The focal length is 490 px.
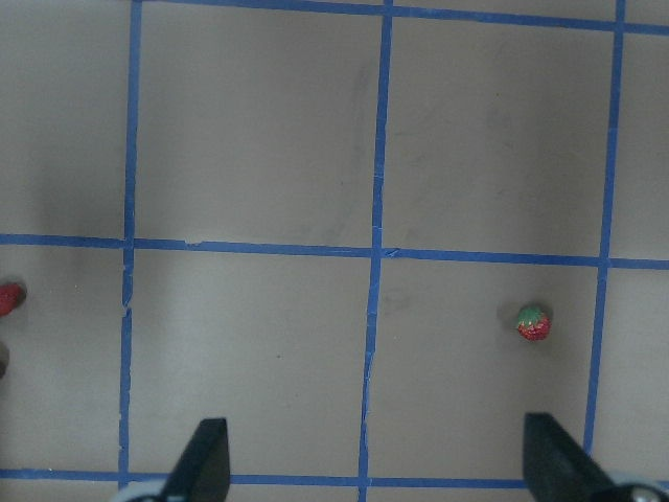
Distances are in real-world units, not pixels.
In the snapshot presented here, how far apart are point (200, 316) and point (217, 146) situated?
167mm

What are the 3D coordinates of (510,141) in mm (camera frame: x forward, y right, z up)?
(485, 175, 111)

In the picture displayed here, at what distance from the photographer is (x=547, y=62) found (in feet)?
1.578

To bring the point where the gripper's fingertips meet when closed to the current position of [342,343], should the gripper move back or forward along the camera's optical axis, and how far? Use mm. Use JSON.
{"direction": "forward", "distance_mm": 329}

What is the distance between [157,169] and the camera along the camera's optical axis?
0.470 m

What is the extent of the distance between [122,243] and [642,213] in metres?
0.523

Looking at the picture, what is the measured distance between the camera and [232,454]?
0.492 m

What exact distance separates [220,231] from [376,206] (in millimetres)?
156

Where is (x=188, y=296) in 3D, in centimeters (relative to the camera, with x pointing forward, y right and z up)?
(47.9, -14.5, -4.3)

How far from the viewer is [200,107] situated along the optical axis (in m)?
0.468

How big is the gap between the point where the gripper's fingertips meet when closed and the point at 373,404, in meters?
0.350

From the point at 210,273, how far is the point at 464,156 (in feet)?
0.910

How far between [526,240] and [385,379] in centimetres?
20.1

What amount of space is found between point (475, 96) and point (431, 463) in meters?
0.376

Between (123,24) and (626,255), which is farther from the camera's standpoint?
(626,255)

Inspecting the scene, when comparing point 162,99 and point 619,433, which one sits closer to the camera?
point 162,99

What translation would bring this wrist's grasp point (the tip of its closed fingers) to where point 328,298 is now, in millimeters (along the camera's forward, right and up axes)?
(326, -19, 12)

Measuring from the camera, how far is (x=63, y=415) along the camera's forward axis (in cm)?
48.1

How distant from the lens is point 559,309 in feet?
1.635

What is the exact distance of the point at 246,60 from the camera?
1.533 feet

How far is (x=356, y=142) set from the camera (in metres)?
0.478

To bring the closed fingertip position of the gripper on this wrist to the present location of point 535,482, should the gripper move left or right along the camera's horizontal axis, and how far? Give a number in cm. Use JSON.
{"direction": "right", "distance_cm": 4.4}

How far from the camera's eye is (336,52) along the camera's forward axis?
0.471 m

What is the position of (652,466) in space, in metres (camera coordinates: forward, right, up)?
(0.514, 0.338, -0.229)
